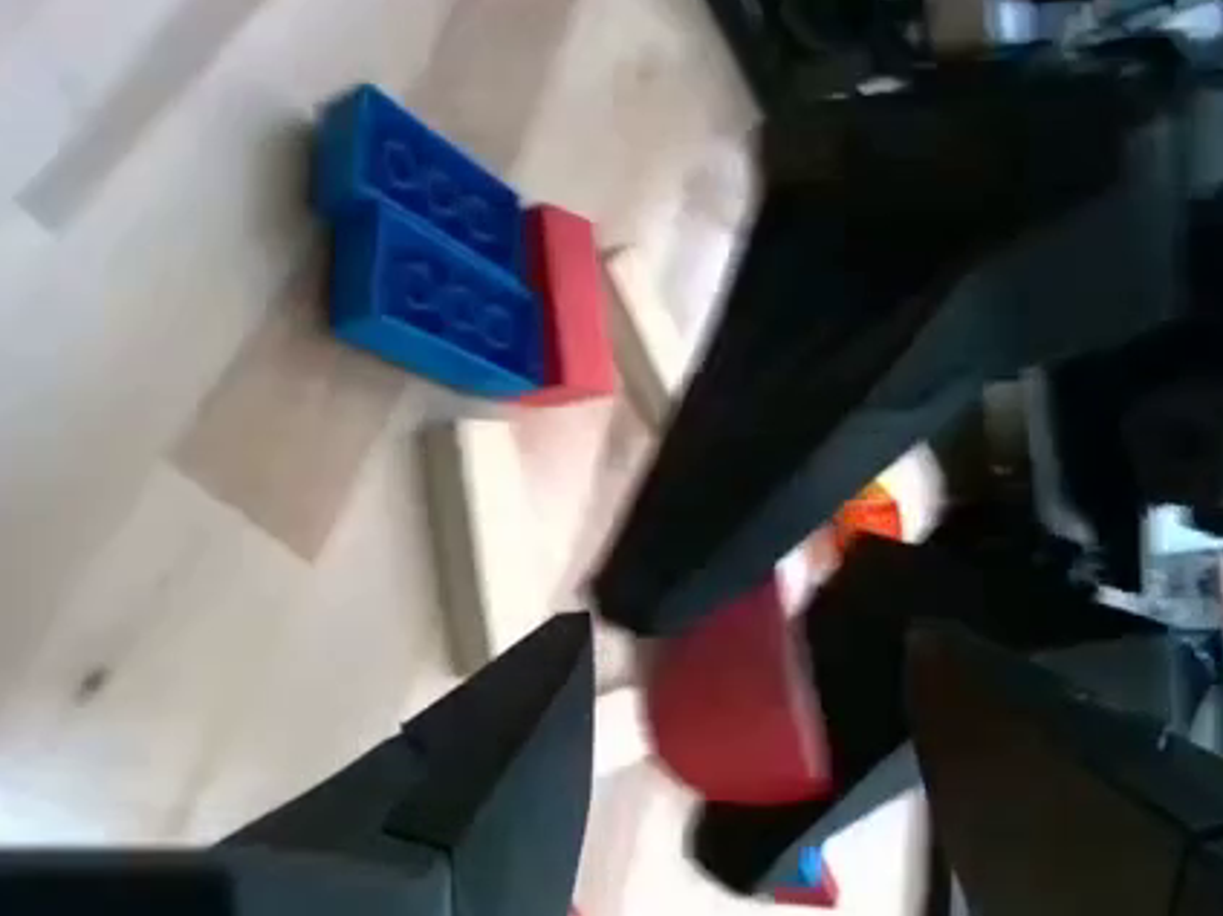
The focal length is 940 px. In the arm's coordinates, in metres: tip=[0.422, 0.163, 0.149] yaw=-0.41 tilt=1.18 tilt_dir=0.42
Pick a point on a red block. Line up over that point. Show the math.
Red block: at (732, 694)
Where the gripper would land: (754, 655)
Error right in the image ≈ 0.003 m
Error up in the image ≈ -0.003 m
Image right, in the arm's axes = (cos(yaw), sin(yaw)) = (cos(-0.41), sin(-0.41)) = (0.917, -0.399)
Image up, in the arm's axes = (-sin(yaw), cos(yaw)) = (0.399, 0.917)
Move = error right × image right + error up × image up = 0.003 × (0.917, -0.399) + (-0.003) × (0.399, 0.917) = (0.002, -0.004) m
New position = tip + move = (0.422, 0.163) + (0.002, -0.004) = (0.424, 0.159) m
Distance to move = √(0.002² + (-0.004)²) = 0.004 m
Already lined up (within 0.02 m)? 0.004 < 0.02, so yes
